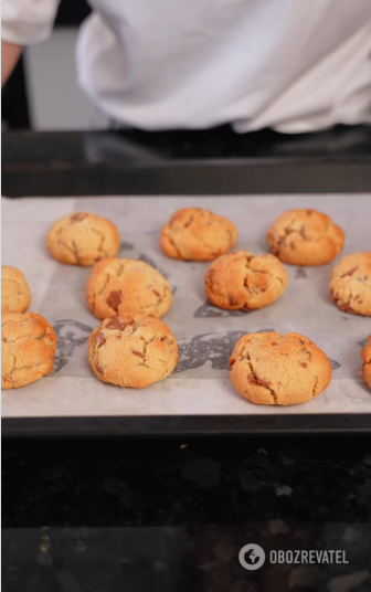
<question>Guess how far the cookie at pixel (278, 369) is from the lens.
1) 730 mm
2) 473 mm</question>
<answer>1</answer>
